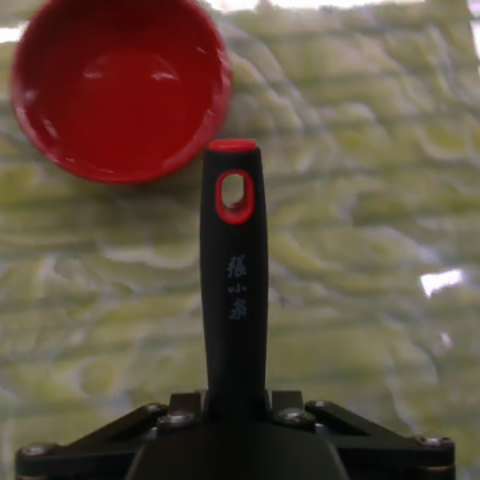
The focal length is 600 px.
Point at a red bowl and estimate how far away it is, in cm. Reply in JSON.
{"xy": [120, 82], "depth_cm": 49.2}
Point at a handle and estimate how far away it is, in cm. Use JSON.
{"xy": [234, 224], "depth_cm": 14.2}
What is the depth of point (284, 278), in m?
0.48
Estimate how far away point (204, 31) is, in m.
0.46
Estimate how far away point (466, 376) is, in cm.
47.8
